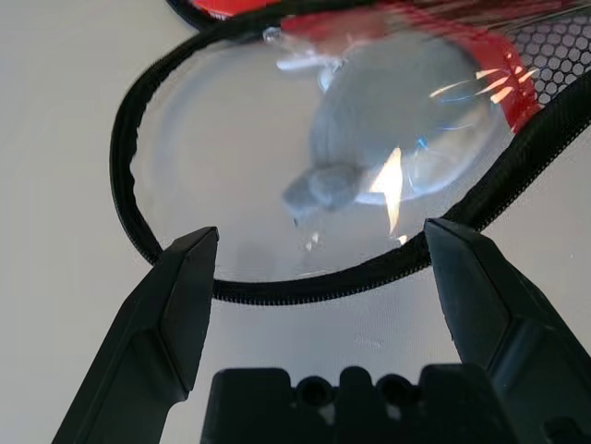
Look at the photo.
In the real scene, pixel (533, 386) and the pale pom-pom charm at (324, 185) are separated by 138 mm, point to point.
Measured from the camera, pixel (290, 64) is 222 mm away.
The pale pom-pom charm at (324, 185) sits 197 mm from the camera.
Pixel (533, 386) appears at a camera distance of 73 mm.
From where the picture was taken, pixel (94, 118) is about 241 mm away.
